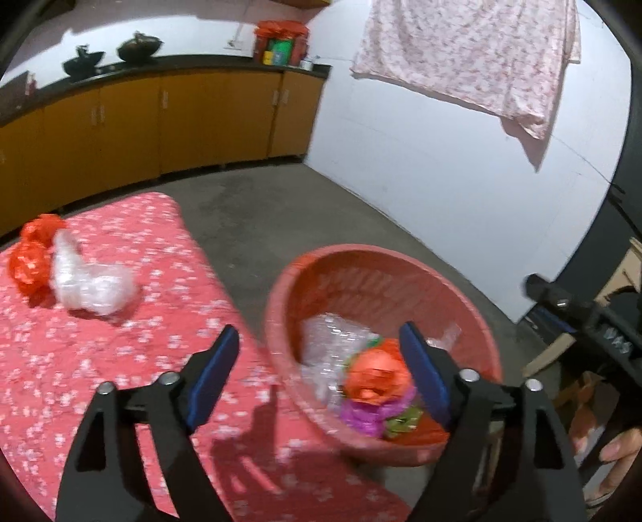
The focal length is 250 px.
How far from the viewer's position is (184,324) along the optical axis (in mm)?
185

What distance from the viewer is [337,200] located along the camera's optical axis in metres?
1.543

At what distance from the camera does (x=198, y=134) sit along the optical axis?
4.018 feet

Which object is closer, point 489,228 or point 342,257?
point 342,257

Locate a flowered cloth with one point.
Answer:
(474, 52)

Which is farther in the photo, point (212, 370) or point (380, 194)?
point (380, 194)

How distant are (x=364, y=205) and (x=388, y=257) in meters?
1.297

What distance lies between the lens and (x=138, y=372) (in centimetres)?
13.9

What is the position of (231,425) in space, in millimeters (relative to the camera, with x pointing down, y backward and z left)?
(113, -136, 62)

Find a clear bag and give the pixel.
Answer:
(88, 281)

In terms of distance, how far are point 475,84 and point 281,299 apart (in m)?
1.309

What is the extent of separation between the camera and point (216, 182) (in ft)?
4.598

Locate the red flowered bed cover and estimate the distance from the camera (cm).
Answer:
(120,361), 13.9 cm

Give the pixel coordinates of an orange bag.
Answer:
(34, 257)

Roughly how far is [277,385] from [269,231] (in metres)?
1.025

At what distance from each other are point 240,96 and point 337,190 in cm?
91.7

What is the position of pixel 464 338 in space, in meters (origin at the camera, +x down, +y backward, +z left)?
(0.102, -0.279, -0.192)

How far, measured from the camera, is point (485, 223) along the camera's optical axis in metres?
1.031

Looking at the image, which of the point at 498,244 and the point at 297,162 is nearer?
the point at 498,244

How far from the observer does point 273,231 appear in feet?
3.793

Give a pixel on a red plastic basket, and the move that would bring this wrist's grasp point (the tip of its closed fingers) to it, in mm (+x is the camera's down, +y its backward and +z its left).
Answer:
(361, 264), offset (-31, -211, -57)

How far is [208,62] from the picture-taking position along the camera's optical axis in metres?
0.968
